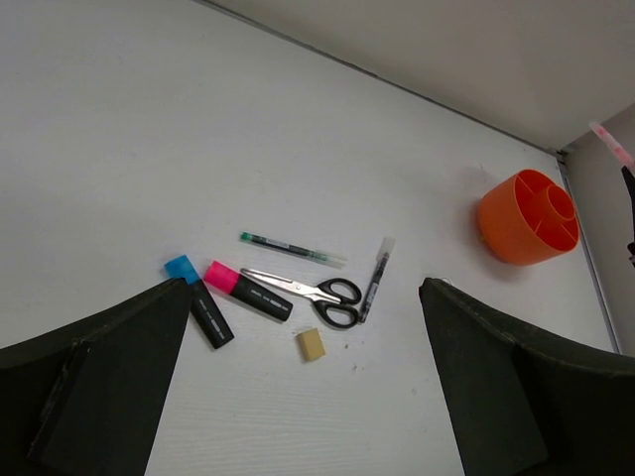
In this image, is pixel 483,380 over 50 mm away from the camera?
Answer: Yes.
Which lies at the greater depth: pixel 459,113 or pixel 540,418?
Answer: Pixel 459,113.
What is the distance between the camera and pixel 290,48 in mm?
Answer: 636 mm.
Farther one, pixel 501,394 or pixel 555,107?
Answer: Pixel 555,107.
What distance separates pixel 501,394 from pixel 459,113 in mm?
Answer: 813 mm.
